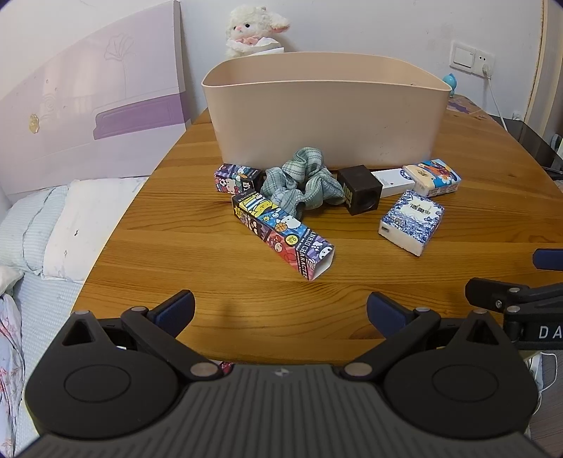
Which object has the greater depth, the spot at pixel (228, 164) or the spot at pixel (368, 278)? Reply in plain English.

Seen from the camera, of the spot at pixel (228, 164) and the spot at pixel (368, 278) the further one is the spot at pixel (228, 164).

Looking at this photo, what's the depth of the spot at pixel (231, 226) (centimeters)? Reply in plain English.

Relative to the camera, the spot at pixel (231, 226) sits at a depth of 25.9cm.

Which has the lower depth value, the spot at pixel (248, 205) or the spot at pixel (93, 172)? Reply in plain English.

Between the spot at pixel (248, 205) and the spot at pixel (93, 172), the one closer to the camera is the spot at pixel (248, 205).

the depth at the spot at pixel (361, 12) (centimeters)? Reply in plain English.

The distance between the camera and the spot at pixel (361, 12) comes out to 50.1cm.

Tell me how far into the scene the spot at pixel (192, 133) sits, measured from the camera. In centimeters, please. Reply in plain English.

From the lens, the spot at pixel (192, 133) is about 42.6cm away.

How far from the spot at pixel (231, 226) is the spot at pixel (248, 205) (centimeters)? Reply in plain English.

The direct distance between the spot at pixel (248, 205) and the spot at pixel (231, 226) works out to 3.2cm.

